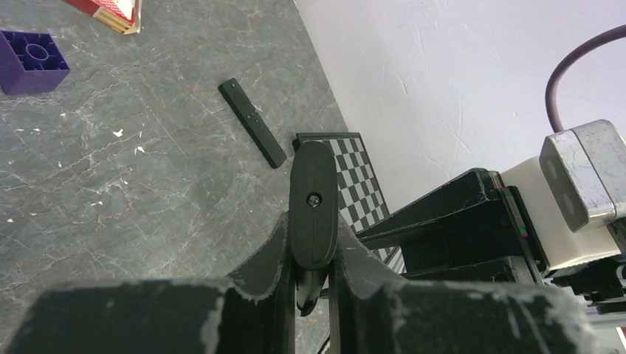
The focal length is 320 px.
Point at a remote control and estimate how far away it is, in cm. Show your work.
Position in the image: (233, 94)
Endpoints: (225, 82), (281, 164)
Span in the image = √((281 - 225)² + (164 - 82)²) = 99 px
Real span ≈ 14.8 cm
Depth = focal length · real span / span in the image = 320 · 14.8 / 99 = 47.8 cm
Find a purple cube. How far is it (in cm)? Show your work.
Position in the image: (33, 66)
Endpoints: (35, 33), (35, 93)
Span in the image = 93 - 33 = 60 px
Real span ≈ 4.6 cm
Depth = focal length · real span / span in the image = 320 · 4.6 / 60 = 24.5 cm
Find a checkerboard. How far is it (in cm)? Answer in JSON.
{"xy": [364, 210], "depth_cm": 70.0}
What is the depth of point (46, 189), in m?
0.251
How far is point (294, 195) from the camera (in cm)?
9.7
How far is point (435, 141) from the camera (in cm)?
78.2
